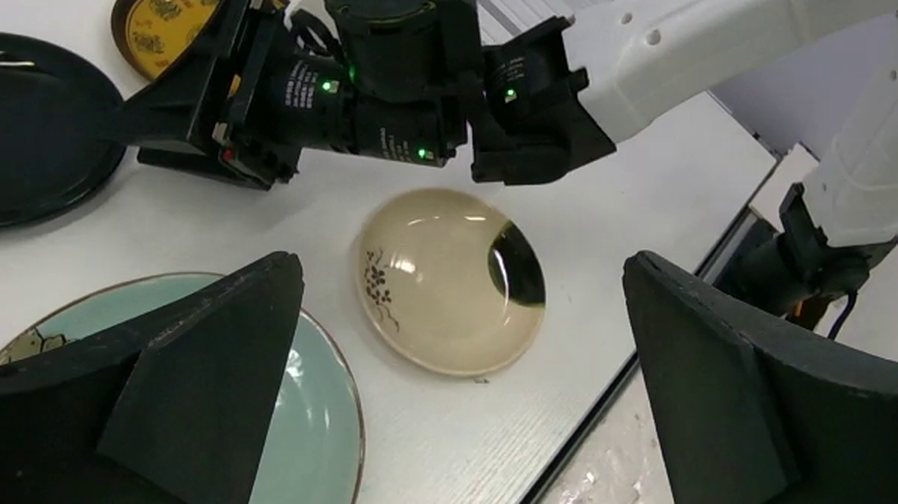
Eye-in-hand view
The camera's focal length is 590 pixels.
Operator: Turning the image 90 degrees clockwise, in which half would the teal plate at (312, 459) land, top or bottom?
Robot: top
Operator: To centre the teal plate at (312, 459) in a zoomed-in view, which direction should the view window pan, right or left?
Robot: left
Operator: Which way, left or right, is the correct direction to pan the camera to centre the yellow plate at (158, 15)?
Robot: left
